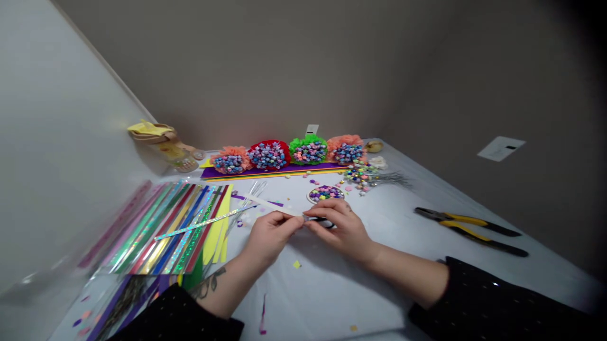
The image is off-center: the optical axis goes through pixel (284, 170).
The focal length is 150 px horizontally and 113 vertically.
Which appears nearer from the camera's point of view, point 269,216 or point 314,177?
point 269,216

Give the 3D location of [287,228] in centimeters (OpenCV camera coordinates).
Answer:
(0.5, 11.5, 22.3)

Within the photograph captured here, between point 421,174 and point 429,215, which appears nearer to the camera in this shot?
point 429,215

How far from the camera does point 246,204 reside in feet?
1.210

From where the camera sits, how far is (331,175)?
1.435 ft

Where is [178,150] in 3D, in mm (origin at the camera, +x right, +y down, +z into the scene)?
(-303, -76, 426)

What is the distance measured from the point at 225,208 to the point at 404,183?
476 millimetres

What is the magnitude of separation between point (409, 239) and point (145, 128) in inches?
26.12

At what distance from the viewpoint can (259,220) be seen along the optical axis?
245mm

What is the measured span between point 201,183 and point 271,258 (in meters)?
0.323

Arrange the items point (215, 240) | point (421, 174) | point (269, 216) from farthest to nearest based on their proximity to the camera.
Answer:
point (421, 174), point (215, 240), point (269, 216)

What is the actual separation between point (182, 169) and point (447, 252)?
664mm

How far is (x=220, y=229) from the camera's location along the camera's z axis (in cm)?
32.0

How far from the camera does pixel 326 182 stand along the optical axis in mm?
411

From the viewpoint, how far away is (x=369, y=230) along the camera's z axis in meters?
0.311

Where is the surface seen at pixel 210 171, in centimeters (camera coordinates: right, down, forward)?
(-23.1, 0.2, 46.4)

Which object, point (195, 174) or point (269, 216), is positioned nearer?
point (269, 216)

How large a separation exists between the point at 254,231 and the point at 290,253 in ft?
0.353

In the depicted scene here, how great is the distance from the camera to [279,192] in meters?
0.396

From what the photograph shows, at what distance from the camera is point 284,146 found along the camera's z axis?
0.429 m

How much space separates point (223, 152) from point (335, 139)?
332 millimetres

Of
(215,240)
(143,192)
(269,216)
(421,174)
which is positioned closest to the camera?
(269,216)

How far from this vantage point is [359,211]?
1.130 feet
